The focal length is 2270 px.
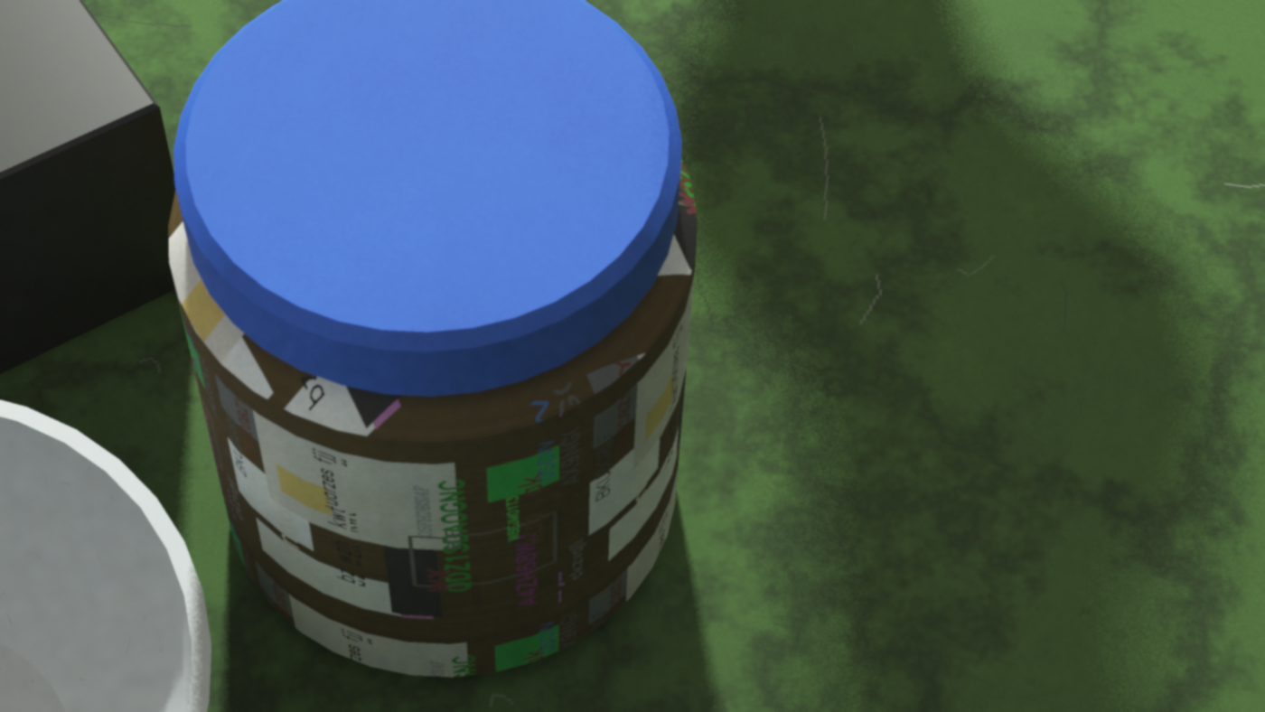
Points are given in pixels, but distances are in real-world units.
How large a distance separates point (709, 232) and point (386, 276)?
5.65 inches

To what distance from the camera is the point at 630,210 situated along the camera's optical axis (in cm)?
32.8

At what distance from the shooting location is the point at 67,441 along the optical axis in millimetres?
376

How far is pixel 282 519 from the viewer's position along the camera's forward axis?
0.361 meters

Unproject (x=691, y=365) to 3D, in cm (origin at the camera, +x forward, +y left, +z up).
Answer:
(43.5, -1.1, -0.2)

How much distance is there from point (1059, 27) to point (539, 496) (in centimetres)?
19.9

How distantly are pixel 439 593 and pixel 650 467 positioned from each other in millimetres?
40

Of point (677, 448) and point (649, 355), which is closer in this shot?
point (649, 355)

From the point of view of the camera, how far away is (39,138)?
39.5cm

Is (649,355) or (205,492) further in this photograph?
(205,492)

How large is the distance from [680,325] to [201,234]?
7.5cm

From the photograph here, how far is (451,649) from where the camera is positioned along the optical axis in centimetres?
38.1

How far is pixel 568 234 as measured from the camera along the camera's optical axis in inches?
12.81

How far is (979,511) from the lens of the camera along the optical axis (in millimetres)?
418

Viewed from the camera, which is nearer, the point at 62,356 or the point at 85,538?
the point at 85,538

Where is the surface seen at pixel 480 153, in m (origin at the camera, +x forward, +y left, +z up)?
(0.334, 0.022, 0.030)

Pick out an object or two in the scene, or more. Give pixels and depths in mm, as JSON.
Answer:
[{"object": "jar", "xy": [438, 319], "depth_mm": 316}]

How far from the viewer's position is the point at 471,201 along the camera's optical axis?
1.077 feet
